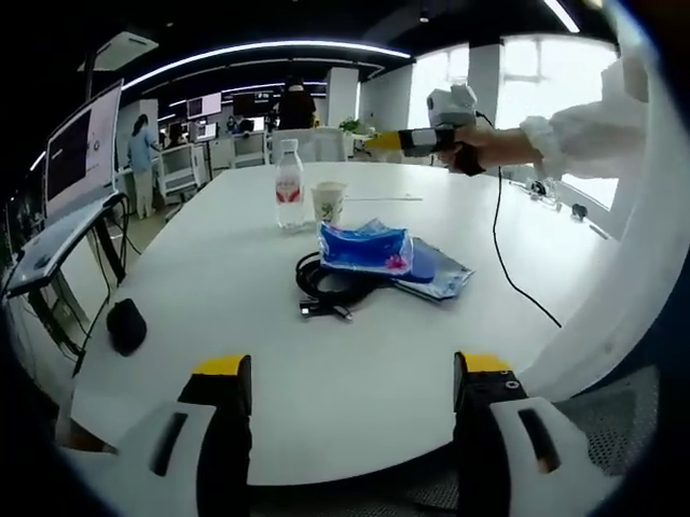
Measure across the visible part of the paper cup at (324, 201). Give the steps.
Real span: about 5.8 cm
Edge pixels: (312, 200), (342, 204)
Span in the image = sqrt((342 - 312)^2 + (204 - 200)^2) = 30 px
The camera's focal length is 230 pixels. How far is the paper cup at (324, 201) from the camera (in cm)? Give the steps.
Distance = focal length * real span / span in the image = 230 * 5.8 / 30 = 44.5 cm
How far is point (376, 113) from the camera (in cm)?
518.3
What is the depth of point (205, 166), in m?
3.22
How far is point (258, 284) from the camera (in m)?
0.30
